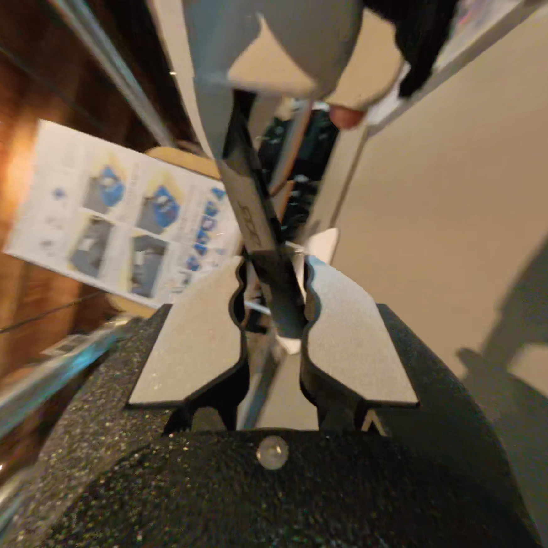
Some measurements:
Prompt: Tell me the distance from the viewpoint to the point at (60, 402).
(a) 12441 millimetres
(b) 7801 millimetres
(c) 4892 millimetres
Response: c

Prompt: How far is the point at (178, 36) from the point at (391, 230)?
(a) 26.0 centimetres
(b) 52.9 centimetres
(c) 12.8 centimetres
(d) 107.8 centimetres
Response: a

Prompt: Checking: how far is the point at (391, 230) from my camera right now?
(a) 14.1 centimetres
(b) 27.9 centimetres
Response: b

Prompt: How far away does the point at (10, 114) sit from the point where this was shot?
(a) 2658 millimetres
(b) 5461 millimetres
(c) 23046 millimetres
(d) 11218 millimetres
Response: a

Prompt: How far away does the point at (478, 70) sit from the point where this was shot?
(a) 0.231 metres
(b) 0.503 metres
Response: a

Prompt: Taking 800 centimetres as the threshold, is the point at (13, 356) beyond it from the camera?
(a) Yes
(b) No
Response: b

